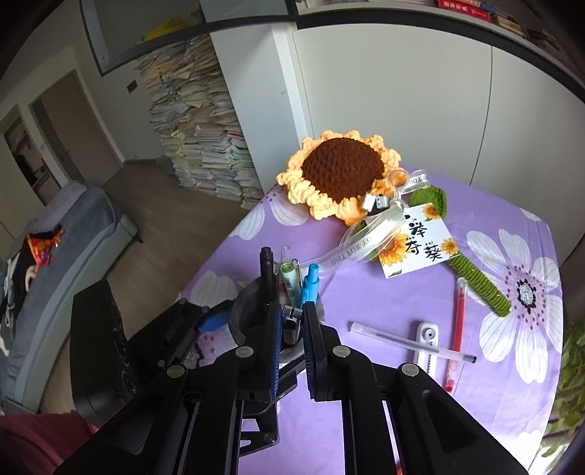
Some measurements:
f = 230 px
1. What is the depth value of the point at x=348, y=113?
54.7 centimeters
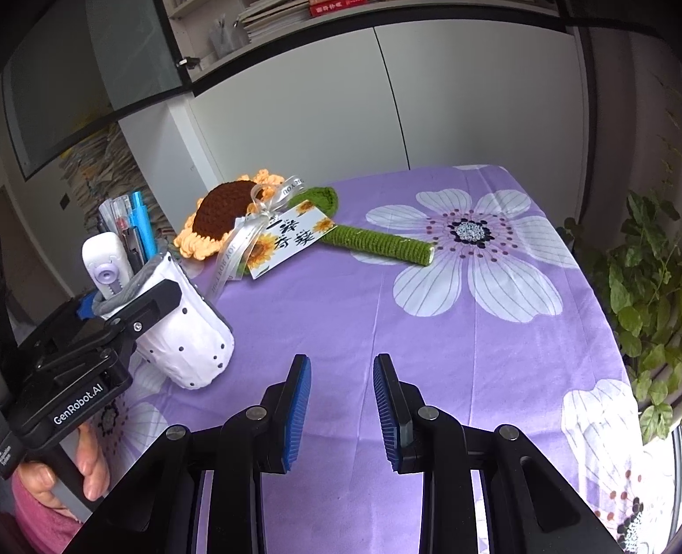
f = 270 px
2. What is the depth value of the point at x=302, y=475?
13.8 centimeters
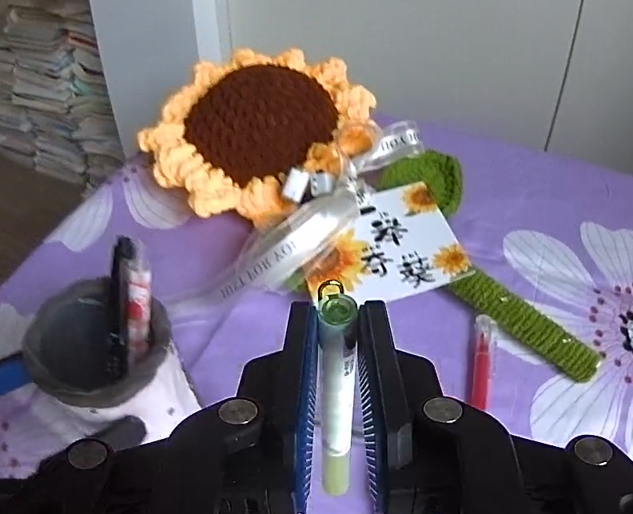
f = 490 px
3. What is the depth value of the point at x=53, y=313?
21.3 centimeters
